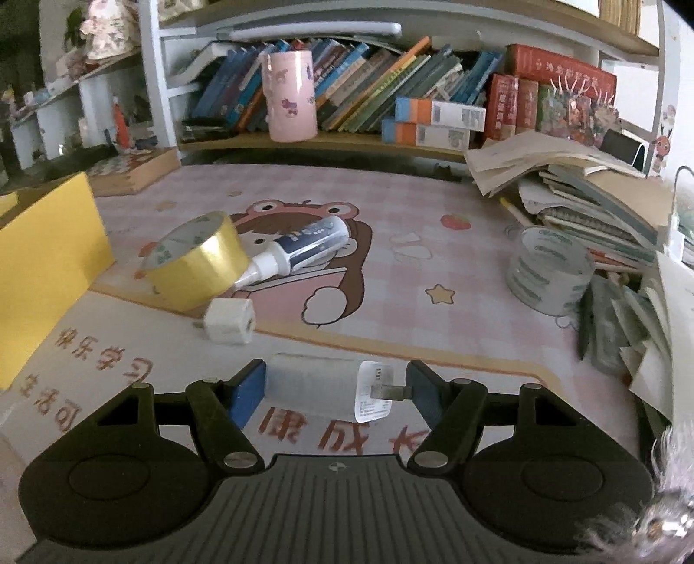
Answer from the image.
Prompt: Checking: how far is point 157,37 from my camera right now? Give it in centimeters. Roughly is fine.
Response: The camera is 43 centimeters from point 157,37.

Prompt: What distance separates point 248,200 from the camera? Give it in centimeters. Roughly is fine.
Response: It's about 43 centimeters away.

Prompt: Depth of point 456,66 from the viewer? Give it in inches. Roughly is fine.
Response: Its depth is about 17 inches.

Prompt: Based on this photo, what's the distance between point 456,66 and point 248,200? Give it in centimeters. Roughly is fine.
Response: Around 41 centimeters, point to point.

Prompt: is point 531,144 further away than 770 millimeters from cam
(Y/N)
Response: N

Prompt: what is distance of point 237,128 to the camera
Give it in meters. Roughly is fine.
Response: That's 0.60 meters.

